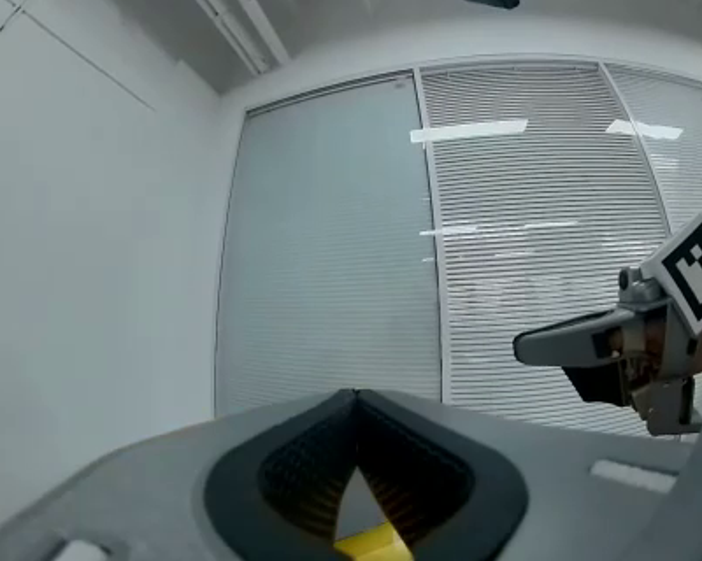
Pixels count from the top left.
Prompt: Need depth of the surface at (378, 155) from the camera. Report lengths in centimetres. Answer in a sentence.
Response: Measured from the camera, the surface at (378, 155) is 112.0 cm away.

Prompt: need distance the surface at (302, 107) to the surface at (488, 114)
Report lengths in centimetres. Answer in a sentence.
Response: A straight line from the surface at (302, 107) to the surface at (488, 114) would be 97.1 cm long.

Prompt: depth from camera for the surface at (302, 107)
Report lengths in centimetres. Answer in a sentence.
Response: Along the camera's viewing axis, the surface at (302, 107) is 128.8 cm out.

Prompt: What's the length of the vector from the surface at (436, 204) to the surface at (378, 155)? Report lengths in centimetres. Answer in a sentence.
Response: The distance separating the surface at (436, 204) and the surface at (378, 155) is roughly 36.2 cm.

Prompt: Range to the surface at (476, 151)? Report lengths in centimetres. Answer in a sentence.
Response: The estimated depth of the surface at (476, 151) from the camera is 98.4 cm.

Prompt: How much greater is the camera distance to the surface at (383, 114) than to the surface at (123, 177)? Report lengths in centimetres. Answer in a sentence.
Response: From the viewpoint, the surface at (383, 114) is farther than the surface at (123, 177) by approximately 25.2 cm.

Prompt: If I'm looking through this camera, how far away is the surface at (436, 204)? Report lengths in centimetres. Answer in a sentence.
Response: The surface at (436, 204) lies at roughly 100.8 cm from the camera.

